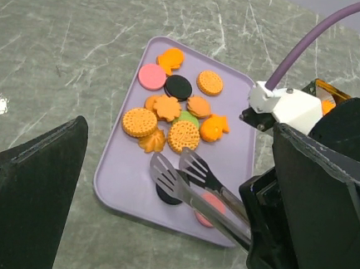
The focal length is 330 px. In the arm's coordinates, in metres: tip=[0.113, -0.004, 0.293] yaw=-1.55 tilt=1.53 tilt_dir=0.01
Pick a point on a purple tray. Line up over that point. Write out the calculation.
Purple tray: at (122, 191)
Where the gripper would land: (73, 245)
Offset right in the picture: about 0.045 m
Offset up in the picture: about 0.067 m
Picture right, in the arm's axes = (cos(yaw), sin(yaw)) = (cos(-1.55), sin(-1.55)) = (0.021, -1.000)
Picture up, in the arm's axes = (-sin(yaw), cos(yaw)) = (1.000, 0.021)
Move = offset right * picture right + offset up * picture up = 0.045 * (0.021, -1.000) + 0.067 * (1.000, 0.021) = (0.068, -0.044) m
Goal = tip + move = (0.113, -0.004) + (0.068, -0.044) = (0.181, -0.048) m
Length of the move = sqrt(0.068^2 + (-0.044)^2) = 0.081 m
Lined up before moving (within 0.02 m)? 0.081 >= 0.02, so no
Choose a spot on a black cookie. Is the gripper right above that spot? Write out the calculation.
Black cookie: at (167, 197)
Where the gripper would land: (73, 245)
Offset right in the picture: about 0.102 m
Offset up in the picture: about 0.066 m
Picture right, in the arm's axes = (cos(yaw), sin(yaw)) = (cos(-1.55), sin(-1.55)) = (0.021, -1.000)
Picture up, in the arm's axes = (-sin(yaw), cos(yaw)) = (1.000, 0.021)
Move = offset right * picture right + offset up * picture up = 0.102 * (0.021, -1.000) + 0.066 * (1.000, 0.021) = (0.068, -0.101) m
Goal = tip + move = (0.113, -0.004) + (0.068, -0.101) = (0.181, -0.105) m
Length of the move = sqrt(0.068^2 + (-0.101)^2) = 0.122 m
Lined up (within 0.02 m)? 0.122 >= 0.02, so no
